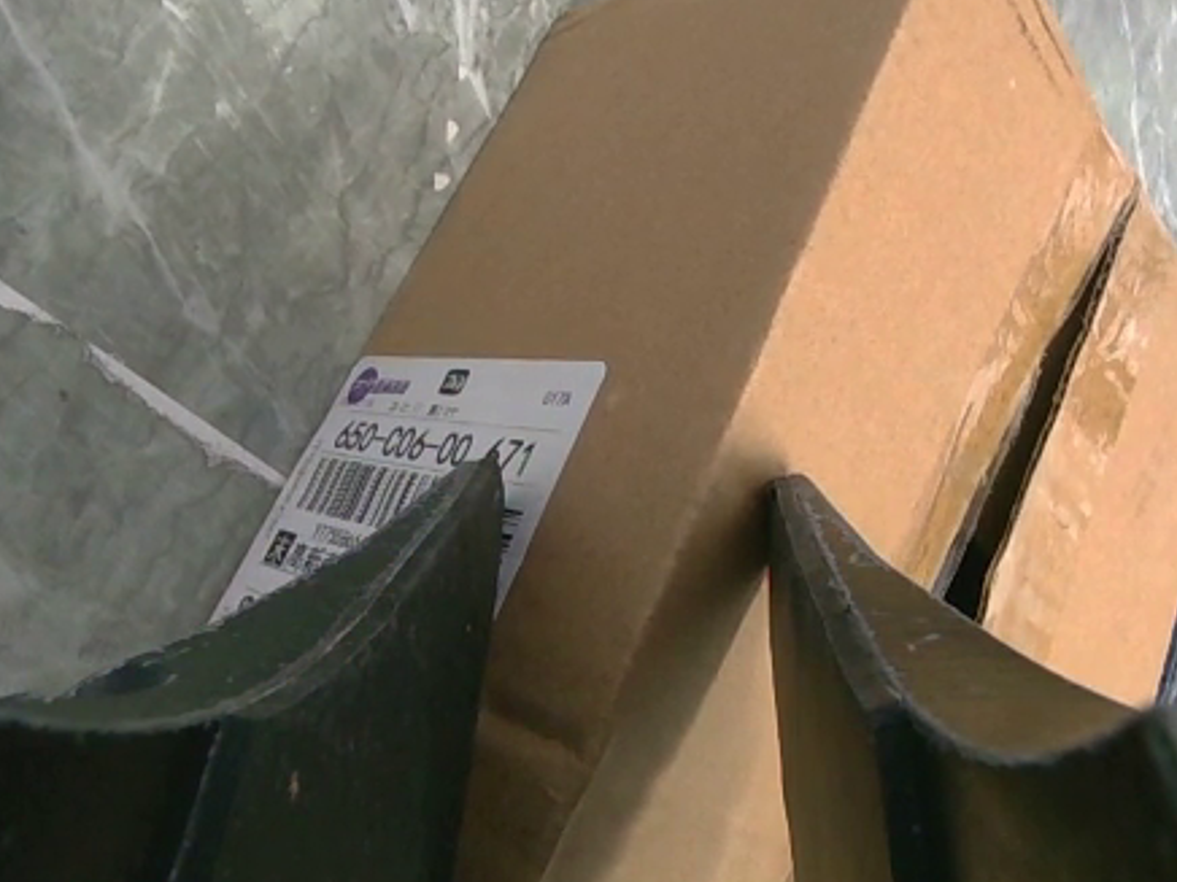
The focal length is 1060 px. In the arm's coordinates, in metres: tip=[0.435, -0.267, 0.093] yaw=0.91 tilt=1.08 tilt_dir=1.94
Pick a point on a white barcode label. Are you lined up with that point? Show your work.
White barcode label: at (414, 416)
Spot straight below the gripper: (629, 493)
Gap right in the image ≈ -0.003 m
Gap up in the image ≈ 0.008 m
Image right, in the arm's axes = (cos(yaw), sin(yaw)) = (cos(0.91), sin(0.91)) = (0.614, 0.790)
Image up, in the arm's axes = (-sin(yaw), cos(yaw)) = (-0.790, 0.614)
Move = gap right * image right + gap up * image up = -0.003 * (0.614, 0.790) + 0.008 * (-0.790, 0.614) = (-0.008, 0.003) m
New position = tip + move = (0.435, -0.267) + (-0.008, 0.003) = (0.427, -0.264) m
Length of the move = sqrt((-0.008)^2 + 0.003^2) = 0.009 m
Lined up (within 0.02 m)? 0.009 < 0.02, so yes
